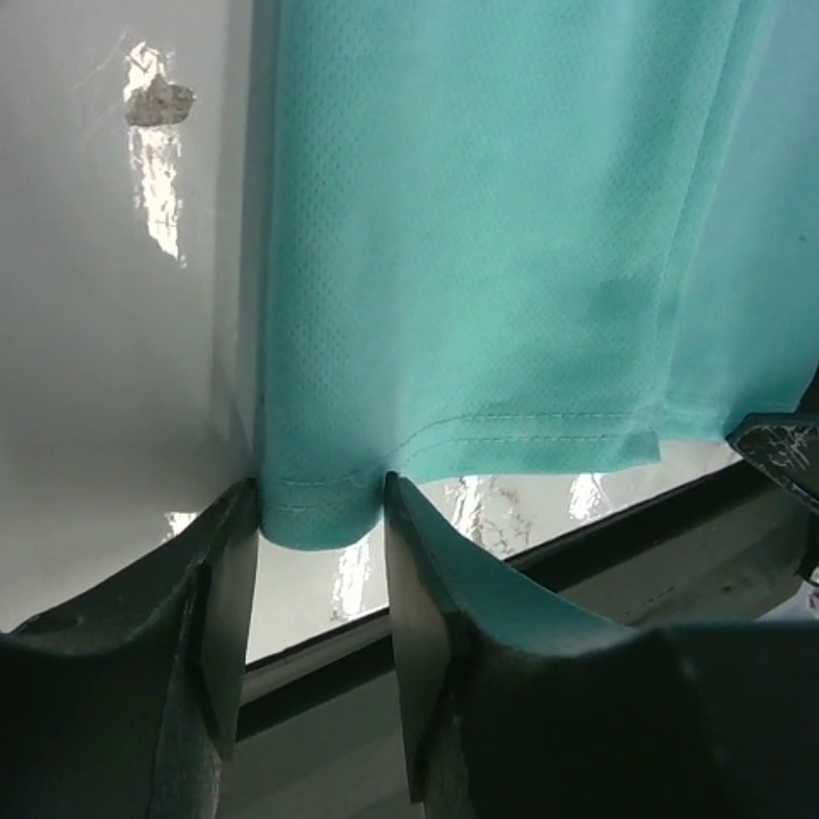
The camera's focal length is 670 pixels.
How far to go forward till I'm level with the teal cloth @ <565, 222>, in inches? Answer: 1.9 inches
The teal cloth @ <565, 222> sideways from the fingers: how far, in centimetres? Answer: 5.7 centimetres to the right
